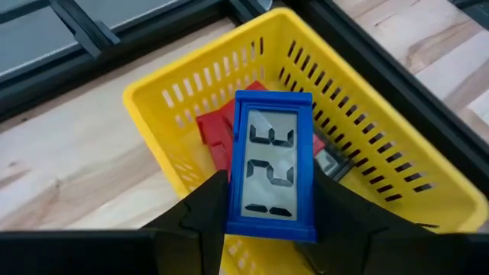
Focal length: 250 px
Q: Figure out the length of the grey display @ (269, 198). Reply in plain English.
A: It's about 0.048m long.
Q: How wide should I open the fingers to get around the grey display @ (269, 198)? Reply in plain English.
A: About 0.023m, judging by the image.
Q: In this picture, how far from the camera is the yellow tray? Reply in plain English.
A: Its depth is about 0.174m.
